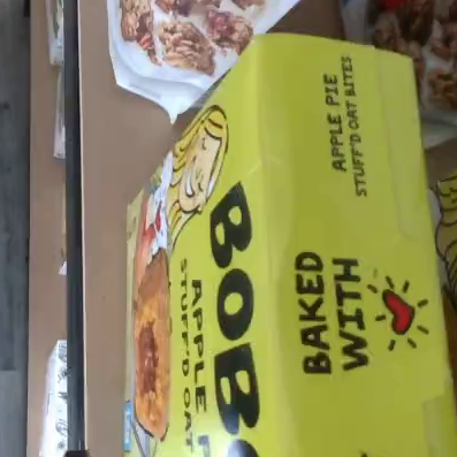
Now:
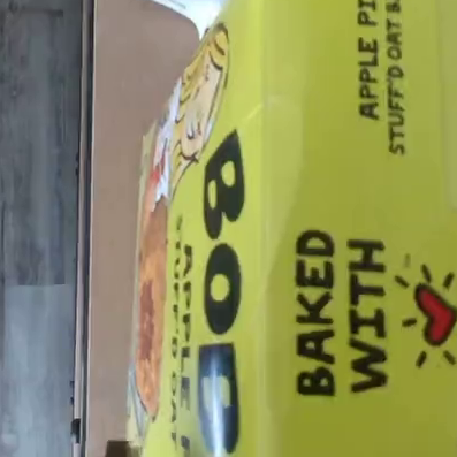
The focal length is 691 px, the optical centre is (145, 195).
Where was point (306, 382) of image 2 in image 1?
[310, 364]
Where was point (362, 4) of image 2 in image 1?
[327, 90]
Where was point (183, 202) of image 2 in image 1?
[186, 247]
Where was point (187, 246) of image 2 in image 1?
[194, 281]
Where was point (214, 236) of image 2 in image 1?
[224, 265]
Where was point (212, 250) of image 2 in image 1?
[223, 276]
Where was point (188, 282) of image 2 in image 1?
[198, 309]
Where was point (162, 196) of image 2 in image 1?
[161, 248]
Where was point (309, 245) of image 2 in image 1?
[304, 263]
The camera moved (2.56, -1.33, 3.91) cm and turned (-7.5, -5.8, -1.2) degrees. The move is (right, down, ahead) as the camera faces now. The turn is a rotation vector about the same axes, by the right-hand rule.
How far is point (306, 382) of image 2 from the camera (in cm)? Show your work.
Same point in image 1: (310, 364)
Lens distortion: small
Corrected for the turn = (310, 364) rotated by (7.5, 5.8, 1.2) degrees = (379, 278)
Shift in y = 278 - 382 = -104 px
Pixels from centre = 278 - 195 = 83 px
Depth = (focal length · move down - pixels from centre · move ahead) / shift = (691 · (-1.33) - 83 · 3.91) / (-104) = (-919.03 - 324.53) / (-104) = -1243.56 / (-104) = 12.0 cm
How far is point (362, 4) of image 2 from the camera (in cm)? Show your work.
Same point in image 1: (327, 90)
Lens distortion: small
Corrected for the turn = (327, 90) rotated by (7.5, 5.8, 1.2) degrees = (414, -5)
Shift in x = 414 - 362 = 52 px
Pixels from centre = 414 - 145 = 269 px
Depth = (focal length · move right - pixels from centre · move ahead) / shift = (691 · 2.56 - 269 · 3.91) / 52 = (1768.96 - 1051.79) / 52 = 717.17 / 52 = 13.8 cm
